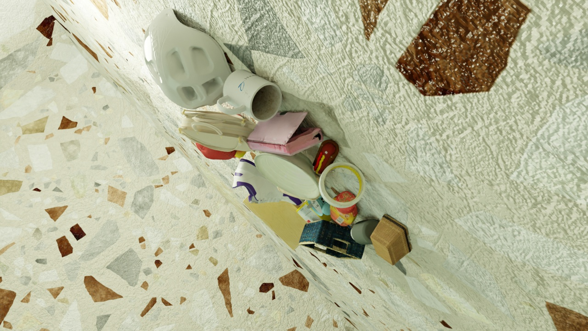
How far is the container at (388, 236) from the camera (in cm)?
94.9
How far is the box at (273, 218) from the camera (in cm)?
149.6
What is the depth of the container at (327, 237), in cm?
122.4
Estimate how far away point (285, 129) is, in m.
0.894
